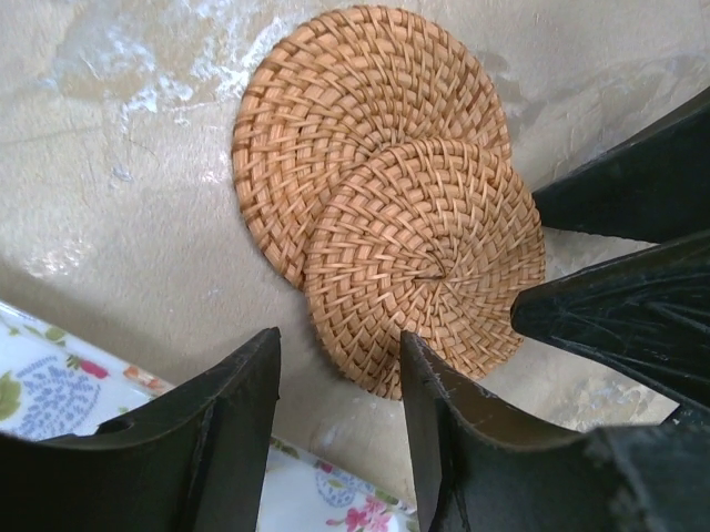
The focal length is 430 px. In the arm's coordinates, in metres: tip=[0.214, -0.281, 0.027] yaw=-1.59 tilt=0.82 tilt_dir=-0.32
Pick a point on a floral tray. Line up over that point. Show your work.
Floral tray: pixel (62, 385)
Going straight down, the gripper lands at: (338, 340)
Offset right in the image ≈ -0.085 m
Offset up in the image ≈ -0.010 m
Image right, in the arm's axes = (cos(yaw), sin(yaw)) = (cos(-1.59), sin(-1.59)) = (-0.019, -1.000)
Image up, in the arm's axes = (-sin(yaw), cos(yaw)) = (1.000, -0.019)
Move = offset right * image right + offset up * image up = -0.085 * (-0.019, -1.000) + (-0.010) * (1.000, -0.019) = (-0.008, 0.085) m
Goal = tip + move = (0.214, -0.281) + (-0.008, 0.085) = (0.206, -0.196) m
Length of the move = sqrt((-0.008)^2 + 0.085^2) = 0.085 m
Lined up before the move (within 0.02 m)? 0.085 >= 0.02, so no
